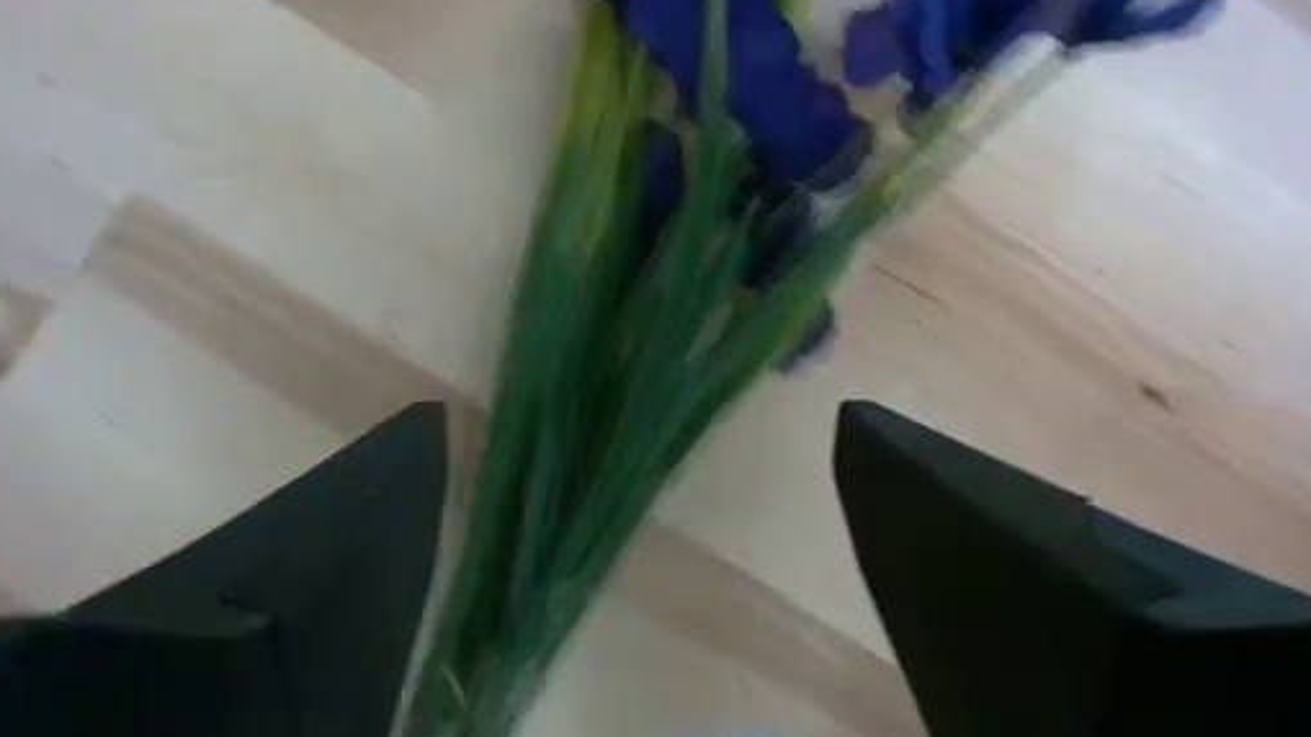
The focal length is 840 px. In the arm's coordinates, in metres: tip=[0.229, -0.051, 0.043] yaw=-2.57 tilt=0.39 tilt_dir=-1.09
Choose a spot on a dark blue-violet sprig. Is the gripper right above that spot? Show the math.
Dark blue-violet sprig: at (722, 27)
Going straight down, the gripper lands at: (635, 411)
Error right in the picture ≈ 0.013 m
Error up in the picture ≈ 0.062 m
Picture right, in the arm's axes = (cos(yaw), sin(yaw)) = (cos(-2.57), sin(-2.57)) = (-0.841, -0.541)
Picture up, in the arm's axes = (-sin(yaw), cos(yaw)) = (0.541, -0.841)
Move = error right × picture right + error up × picture up = 0.013 × (-0.841, -0.541) + 0.062 × (0.541, -0.841) = (0.023, -0.059) m
Goal = tip + move = (0.229, -0.051) + (0.023, -0.059) = (0.252, -0.110) m
Distance to move = √(0.023² + (-0.059)²) = 0.063 m
Lined up (within 0.02 m)? 0.063 ≥ 0.02, so no
